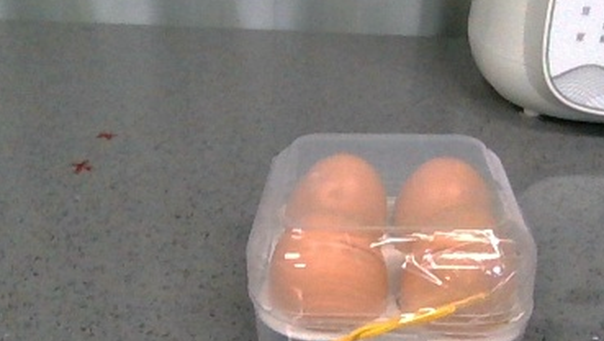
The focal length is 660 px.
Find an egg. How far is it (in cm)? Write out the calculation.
Pixel: (341, 186)
Endpoints: (295, 187), (385, 192)
Apparent size = sqrt((385 - 295)^2 + (192 - 187)^2) = 90 px
Actual size: about 3.7 cm
Distance from the camera = focal length * actual size / apparent size = 660 * 3.7 / 90 = 27.1 cm
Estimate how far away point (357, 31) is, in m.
0.689
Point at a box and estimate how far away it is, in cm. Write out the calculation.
Pixel: (377, 227)
Endpoints: (247, 265), (534, 267)
Apparent size = sqrt((534 - 247)^2 + (267 - 265)^2) = 287 px
Actual size: about 9.9 cm
Distance from the camera = focal length * actual size / apparent size = 660 * 9.9 / 287 = 22.8 cm
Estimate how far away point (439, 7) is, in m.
0.678
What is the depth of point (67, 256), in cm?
30.9
